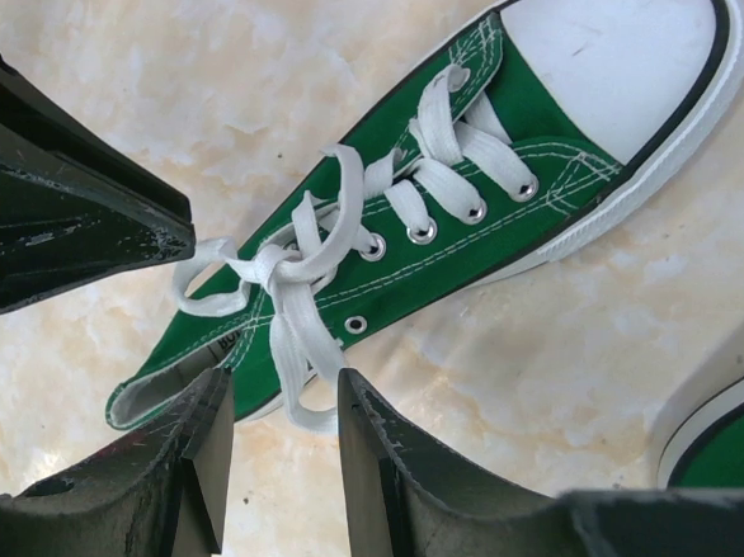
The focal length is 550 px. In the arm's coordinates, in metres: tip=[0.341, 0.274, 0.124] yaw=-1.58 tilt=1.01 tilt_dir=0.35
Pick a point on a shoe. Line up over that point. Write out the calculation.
Shoe: at (559, 108)
Going straight down, the gripper lands at: (401, 360)
Offset right in the image ≈ 0.067 m
Offset up in the image ≈ 0.084 m
Image right, in the arm's axes = (cos(yaw), sin(yaw)) = (cos(-1.58), sin(-1.58)) = (-0.009, -1.000)
Image up, in the arm's axes = (-sin(yaw), cos(yaw)) = (1.000, -0.009)
Move = offset right · image right + offset up · image up = 0.067 · (-0.009, -1.000) + 0.084 · (1.000, -0.009) = (0.083, -0.068) m
Goal = tip + move = (0.341, 0.274) + (0.083, -0.068) = (0.424, 0.206) m
Length of the move = √(0.083² + (-0.068)²) = 0.107 m
Lined up before the move (within 0.02 m)? 0.107 ≥ 0.02, so no
